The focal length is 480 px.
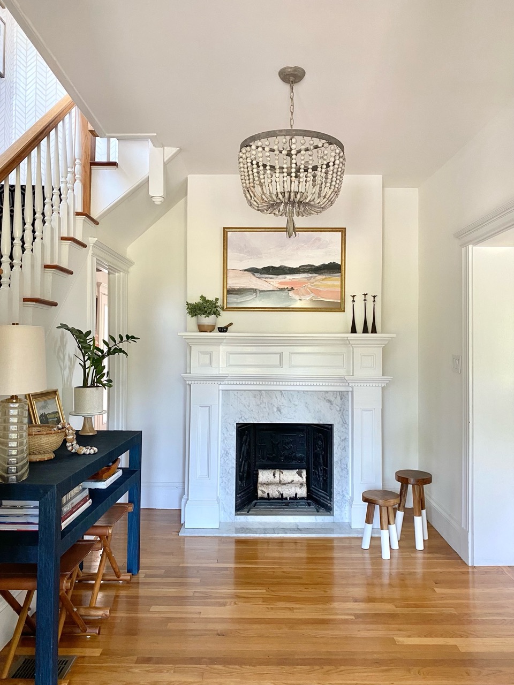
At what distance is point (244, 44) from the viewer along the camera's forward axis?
224cm

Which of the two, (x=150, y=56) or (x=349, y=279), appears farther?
(x=349, y=279)

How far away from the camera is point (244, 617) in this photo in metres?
2.52

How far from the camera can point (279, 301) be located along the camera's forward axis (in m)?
4.05

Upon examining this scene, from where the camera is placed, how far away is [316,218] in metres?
4.04

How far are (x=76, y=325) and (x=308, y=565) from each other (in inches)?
87.7

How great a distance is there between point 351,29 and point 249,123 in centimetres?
106

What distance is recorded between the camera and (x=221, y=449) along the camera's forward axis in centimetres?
397

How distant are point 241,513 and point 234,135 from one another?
2.93 metres

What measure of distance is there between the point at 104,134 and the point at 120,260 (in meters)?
1.12

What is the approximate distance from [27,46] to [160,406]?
3322mm

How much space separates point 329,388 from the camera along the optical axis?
3953 mm

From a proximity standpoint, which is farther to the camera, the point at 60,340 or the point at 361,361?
the point at 361,361

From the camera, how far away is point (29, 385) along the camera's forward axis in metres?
1.83

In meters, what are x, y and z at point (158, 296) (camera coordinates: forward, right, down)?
(4.43, -0.91, -0.42)

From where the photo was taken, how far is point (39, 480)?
6.09ft

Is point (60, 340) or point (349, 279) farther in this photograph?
point (349, 279)

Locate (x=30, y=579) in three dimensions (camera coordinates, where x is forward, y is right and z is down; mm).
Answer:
(1924, -909, 952)

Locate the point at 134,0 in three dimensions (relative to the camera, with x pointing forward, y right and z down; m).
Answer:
(1.96, -0.50, -1.40)

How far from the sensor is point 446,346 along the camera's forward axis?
3.64 metres

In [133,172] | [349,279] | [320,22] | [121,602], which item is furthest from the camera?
[349,279]

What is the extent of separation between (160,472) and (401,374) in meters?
2.36

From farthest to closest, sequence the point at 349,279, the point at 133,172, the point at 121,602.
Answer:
the point at 349,279 → the point at 133,172 → the point at 121,602
